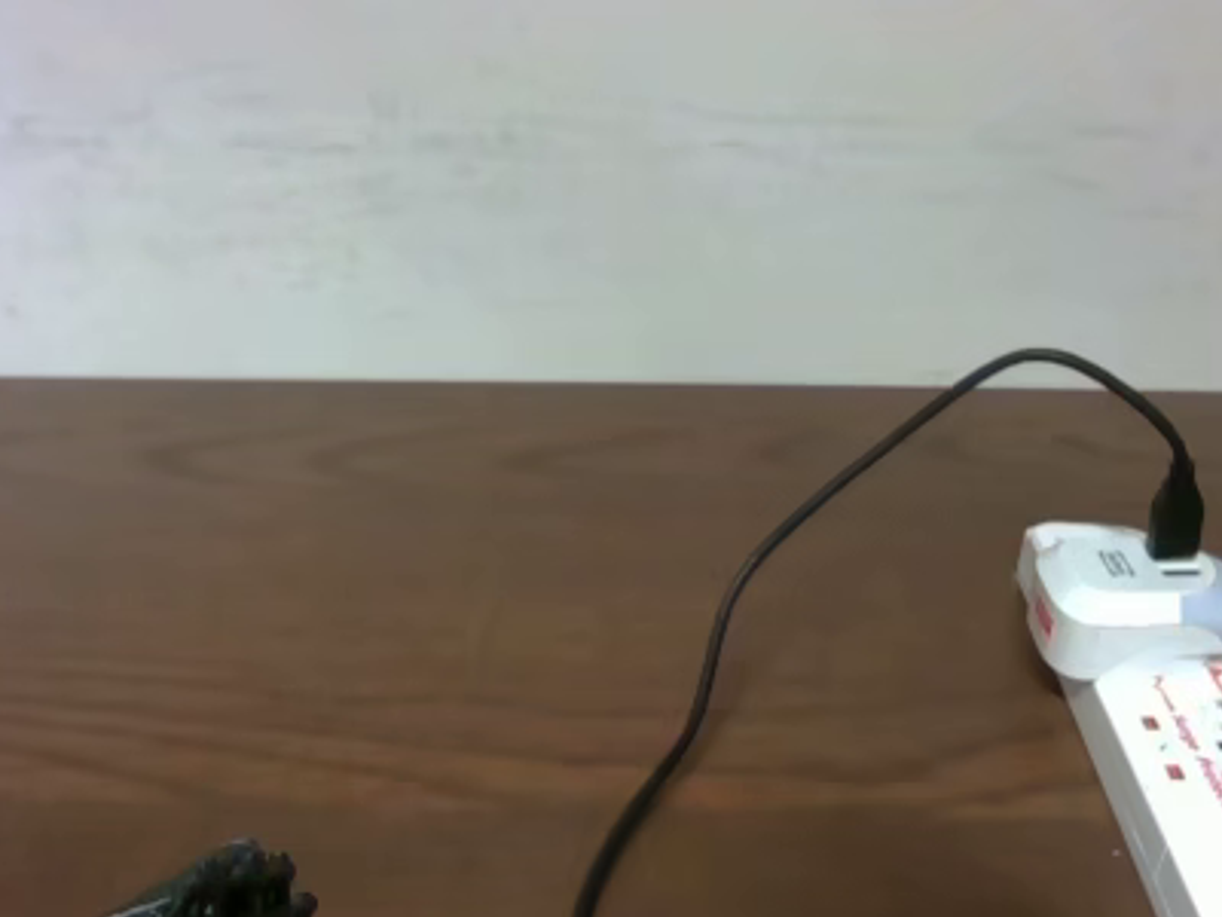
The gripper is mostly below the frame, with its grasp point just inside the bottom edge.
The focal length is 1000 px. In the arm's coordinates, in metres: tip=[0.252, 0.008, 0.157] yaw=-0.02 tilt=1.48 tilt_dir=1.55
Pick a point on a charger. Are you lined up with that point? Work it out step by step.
Charger: at (1174, 511)
Going straight down, the gripper lands: below the image
Error right in the image ≈ 0.145 m
Error up in the image ≈ 0.239 m
Image right, in the arm's axes = (cos(yaw), sin(yaw)) = (cos(-0.02), sin(-0.02)) = (1.000, -0.020)
Image up, in the arm's axes = (-sin(yaw), cos(yaw)) = (0.020, 1.000)
Move = error right × image right + error up × image up = 0.145 × (1.000, -0.020) + 0.239 × (0.020, 1.000) = (0.150, 0.236) m
Target = tip + move = (0.252, 0.008) + (0.150, 0.236) = (0.402, 0.244) m
Length of the move = √(0.150² + 0.236²) = 0.280 m
Lined up (within 0.02 m)? 0.280 ≥ 0.02, so no
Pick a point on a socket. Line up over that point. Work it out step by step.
Socket: at (1174, 750)
Going straight down, the gripper lands: below the image
Error right in the image ≈ 0.134 m
Error up in the image ≈ 0.177 m
Image right, in the arm's axes = (cos(yaw), sin(yaw)) = (cos(-0.02), sin(-0.02)) = (1.000, -0.020)
Image up, in the arm's axes = (-sin(yaw), cos(yaw)) = (0.020, 1.000)
Move = error right × image right + error up × image up = 0.134 × (1.000, -0.020) + 0.177 × (0.020, 1.000) = (0.138, 0.174) m
Target = tip + move = (0.252, 0.008) + (0.138, 0.174) = (0.390, 0.182) m
Length of the move = √(0.138² + 0.174²) = 0.222 m
Lined up before moving (within 0.02 m)? 0.222 ≥ 0.02, so no
